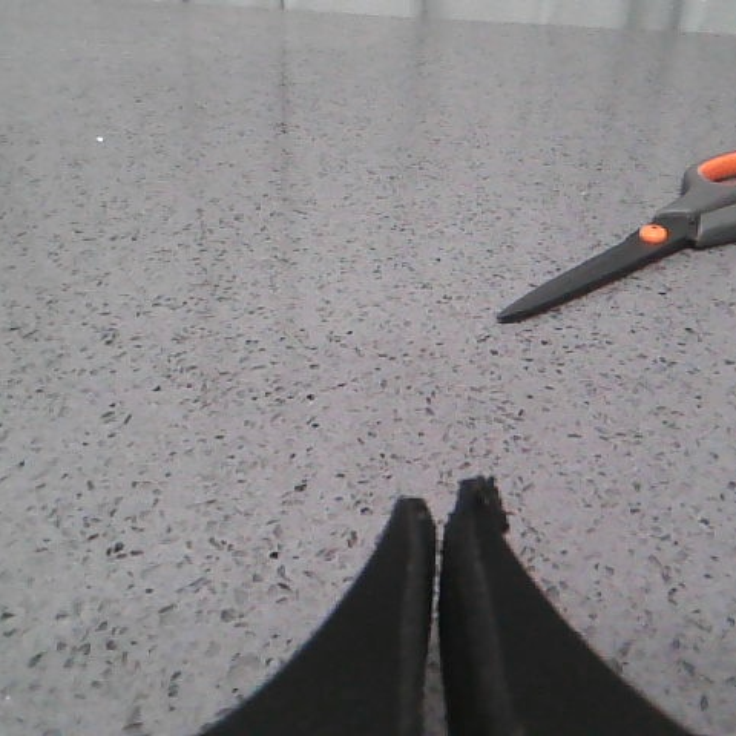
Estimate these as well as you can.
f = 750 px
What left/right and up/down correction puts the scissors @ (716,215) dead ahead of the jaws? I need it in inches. Right: 4.4 inches; up: 0.5 inches
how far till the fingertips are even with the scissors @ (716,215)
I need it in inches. 7.8 inches
